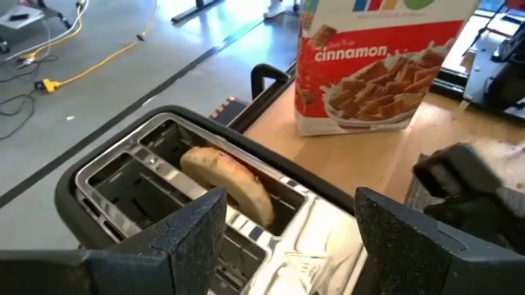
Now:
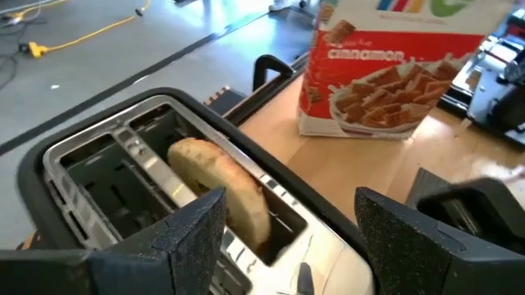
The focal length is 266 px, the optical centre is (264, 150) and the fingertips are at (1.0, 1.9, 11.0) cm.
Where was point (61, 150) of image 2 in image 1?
[88, 172]
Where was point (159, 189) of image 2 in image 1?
[178, 193]
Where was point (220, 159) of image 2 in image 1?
[220, 159]
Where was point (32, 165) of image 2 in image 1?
[66, 188]
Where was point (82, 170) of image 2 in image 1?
[107, 187]
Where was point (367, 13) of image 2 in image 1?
[344, 16]
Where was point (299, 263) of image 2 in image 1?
[301, 233]
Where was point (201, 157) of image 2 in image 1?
[206, 161]
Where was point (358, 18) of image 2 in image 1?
[337, 21]
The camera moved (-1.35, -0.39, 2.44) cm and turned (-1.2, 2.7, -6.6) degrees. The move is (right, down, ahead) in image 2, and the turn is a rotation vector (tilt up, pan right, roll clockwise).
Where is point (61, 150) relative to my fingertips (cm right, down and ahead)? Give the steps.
Same point in image 1: (88, 172)
Lens distortion: small
Corrected for the turn = (88, 172) rotated by (1.2, -2.7, 6.6) degrees = (68, 145)
Parallax in x = 68 - 61 = 7 px, too small to triangulate
Depth by eye ≈ 17.2 cm
Right of the camera ≈ -13.3 cm
Down from the camera ≈ 0.0 cm
Offset = (right, down, depth) - fingertips = (-13.3, 0.0, 17.2) - (1.0, 1.9, 11.0) = (-14.3, -1.9, 6.2) cm
Between the fingers? no
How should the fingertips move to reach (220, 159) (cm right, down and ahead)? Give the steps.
Same point in image 1: (220, 159)
Lens distortion: small
Corrected for the turn = (220, 159) rotated by (1.2, -2.7, 6.6) degrees = (207, 148)
Parallax in x = 207 - 220 = -13 px
Pixels from centre = 207 - 264 = -57 px
Depth = (focal length × move right - pixels from centre × move ahead) / parallax = (266 × (-1.35) - (-57) × 2.44) / (-13) = (-359.1 - (-139.08)) / (-13) = -220.02 / (-13) = 16.9 cm
Right of the camera = (x - centre x) × depth / focal length = (220 - 264) × 16.9 / 266 = -2.8 cm
Down from the camera = (y - centre y) × depth / focal length = (159 - 150) × 16.9 / 266 = 0.6 cm
Offset = (right, down, depth) - fingertips = (-2.8, 0.6, 16.9) - (1.0, 1.9, 11.0) = (-3.8, -1.3, 5.9) cm
Between the fingers? no
